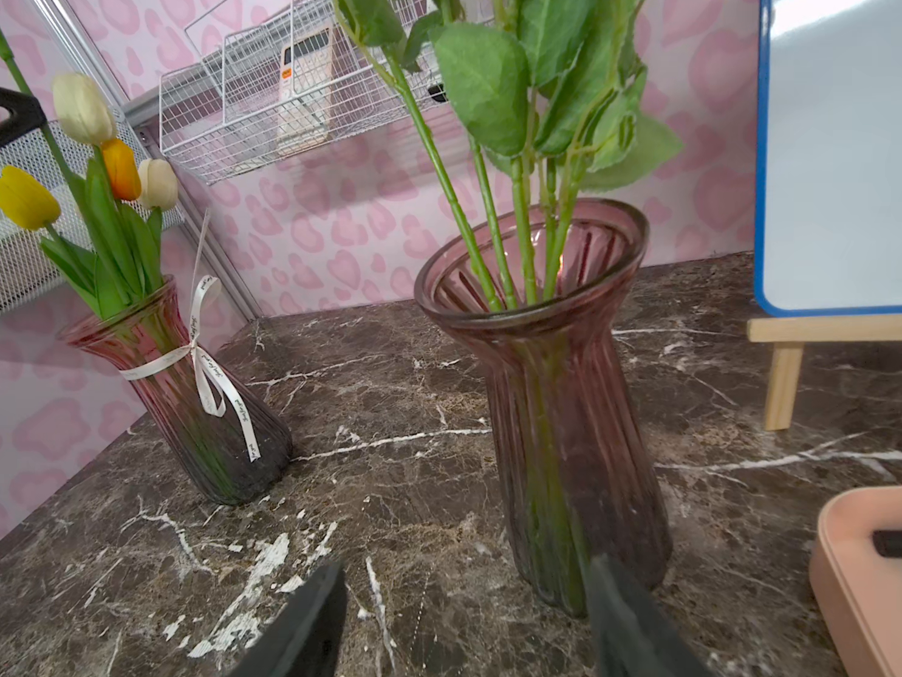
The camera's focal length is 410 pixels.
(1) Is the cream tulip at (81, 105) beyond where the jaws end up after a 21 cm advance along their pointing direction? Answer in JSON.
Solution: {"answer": true}
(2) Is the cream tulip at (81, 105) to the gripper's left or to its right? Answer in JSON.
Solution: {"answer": "left"}
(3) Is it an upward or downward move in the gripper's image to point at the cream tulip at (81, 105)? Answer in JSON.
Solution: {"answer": "up"}
